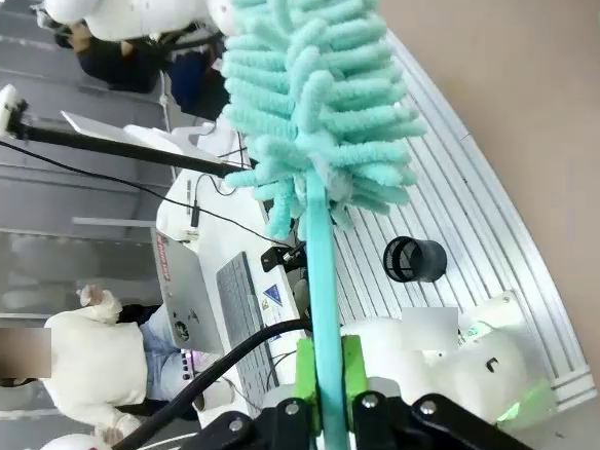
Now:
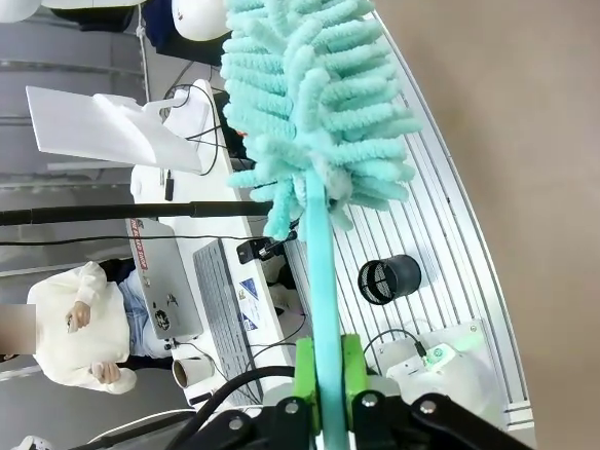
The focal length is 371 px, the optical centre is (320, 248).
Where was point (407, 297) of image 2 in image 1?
[434, 283]
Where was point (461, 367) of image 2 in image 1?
[499, 339]
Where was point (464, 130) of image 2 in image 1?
[468, 93]
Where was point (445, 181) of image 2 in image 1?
[461, 164]
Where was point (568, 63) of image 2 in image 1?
[545, 21]
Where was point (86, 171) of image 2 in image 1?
[112, 228]
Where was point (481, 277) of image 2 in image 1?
[506, 247]
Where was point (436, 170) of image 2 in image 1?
[449, 154]
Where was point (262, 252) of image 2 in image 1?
[286, 256]
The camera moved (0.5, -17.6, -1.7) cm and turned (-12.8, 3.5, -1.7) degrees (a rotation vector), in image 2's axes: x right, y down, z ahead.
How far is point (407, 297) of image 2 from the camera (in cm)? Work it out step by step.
In image 1: (434, 283)
Lens distortion: small
With the camera's turn undone = (434, 283) rotated by (12.8, -3.5, 1.7) degrees = (410, 203)
Shift in y = 203 - 297 = -94 px
Pixels from centre = 203 - 248 = -45 px
Depth = (focal length * move down - pixels from centre * move ahead) / shift = (371 * (-17.6) - (-45) * (-1.7)) / (-94) = (-6529.6 - 76.5) / (-94) = -6606.1 / (-94) = 70.3 cm
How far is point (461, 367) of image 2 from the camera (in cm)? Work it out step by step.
In image 1: (499, 339)
Lens distortion: too large to triangulate
Depth by eye ≈ 58.7 cm
